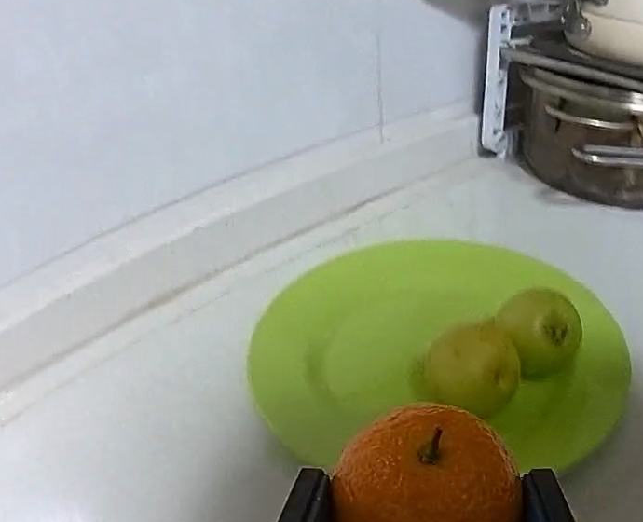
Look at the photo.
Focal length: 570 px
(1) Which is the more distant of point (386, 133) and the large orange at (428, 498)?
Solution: point (386, 133)
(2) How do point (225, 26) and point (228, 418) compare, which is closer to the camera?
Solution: point (228, 418)
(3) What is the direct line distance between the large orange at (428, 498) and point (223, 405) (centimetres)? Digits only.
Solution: 24.1
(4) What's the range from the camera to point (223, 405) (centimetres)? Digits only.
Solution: 32.1
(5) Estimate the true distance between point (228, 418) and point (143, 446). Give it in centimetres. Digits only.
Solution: 5.2
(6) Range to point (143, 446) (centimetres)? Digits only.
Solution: 29.9
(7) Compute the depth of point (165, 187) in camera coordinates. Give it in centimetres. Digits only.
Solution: 40.3
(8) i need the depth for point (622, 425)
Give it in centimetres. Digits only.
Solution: 27.1
